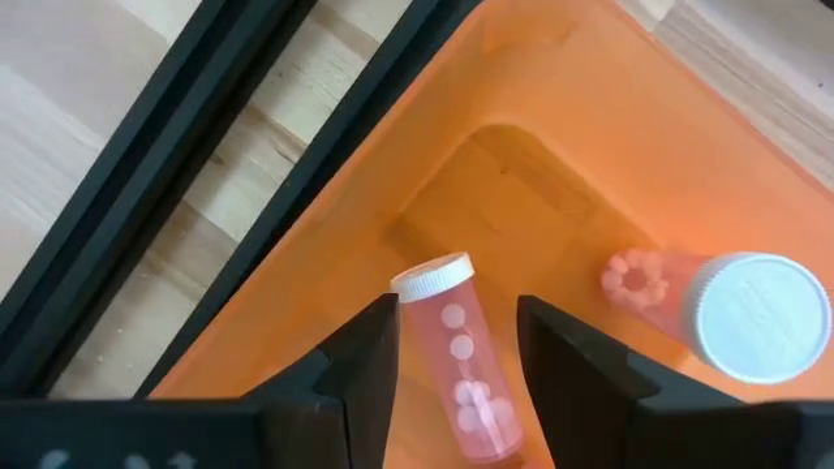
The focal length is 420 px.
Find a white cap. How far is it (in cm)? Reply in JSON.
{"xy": [757, 305], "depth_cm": 8.1}
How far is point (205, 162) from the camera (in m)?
0.152
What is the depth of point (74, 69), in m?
0.154
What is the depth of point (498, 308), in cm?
14.8
